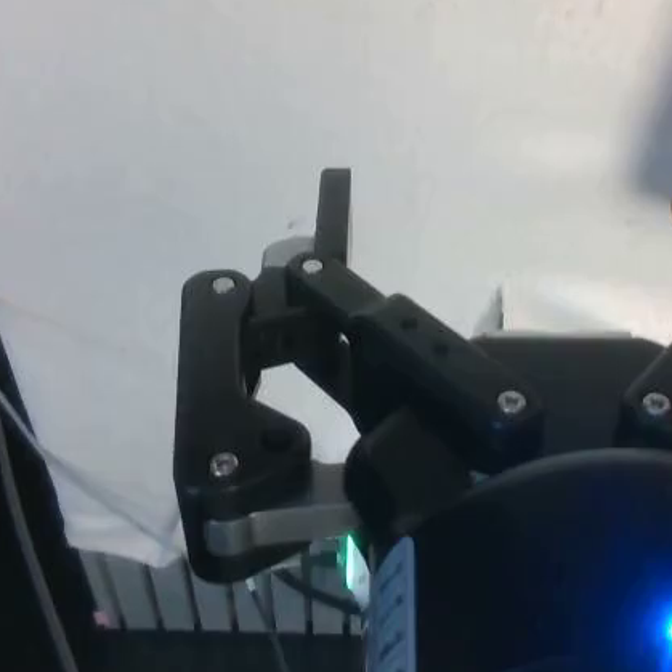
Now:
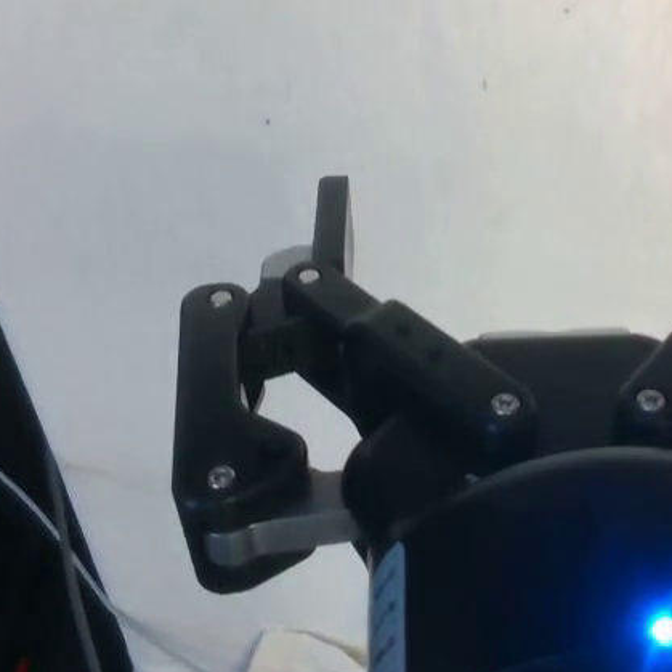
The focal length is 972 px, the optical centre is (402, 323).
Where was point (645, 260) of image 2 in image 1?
[566, 64]
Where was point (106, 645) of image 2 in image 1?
[38, 495]
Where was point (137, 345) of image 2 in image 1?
[61, 151]
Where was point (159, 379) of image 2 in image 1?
[85, 190]
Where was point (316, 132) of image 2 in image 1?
out of view
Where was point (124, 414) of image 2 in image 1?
[50, 230]
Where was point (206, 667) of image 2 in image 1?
[139, 520]
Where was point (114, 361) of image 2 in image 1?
[38, 169]
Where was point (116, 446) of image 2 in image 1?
[43, 267]
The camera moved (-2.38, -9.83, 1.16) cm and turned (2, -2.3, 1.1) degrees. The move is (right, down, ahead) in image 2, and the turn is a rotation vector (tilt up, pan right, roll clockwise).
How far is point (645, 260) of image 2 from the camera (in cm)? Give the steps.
Same point in image 1: (566, 64)
Lens distortion: small
Corrected for the turn = (566, 64) rotated by (-2, 2.3, -1.1) degrees = (600, 95)
Parallax in y = 95 − 260 = -165 px
Pixels from centre = 95 − 323 = -228 px
Depth = (focal length × move down − pixels from centre × move ahead) / parallax = (972 × (-9.83) − (-228) × 1.16) / (-165) = (-9554.76 − (-264.48)) / (-165) = -9290.28 / (-165) = 56.3 cm
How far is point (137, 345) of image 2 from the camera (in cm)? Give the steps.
Same point in image 1: (61, 151)
Lens distortion: small
Corrected for the turn = (61, 151) rotated by (-2, 2.3, -1.1) degrees = (103, 194)
Parallax in y = 194 − 345 = -151 px
Pixels from centre = 194 − 323 = -129 px
Depth = (focal length × move down − pixels from centre × move ahead) / parallax = (972 × (-9.83) − (-129) × 1.16) / (-151) = (-9554.76 − (-149.64)) / (-151) = -9405.12 / (-151) = 62.3 cm
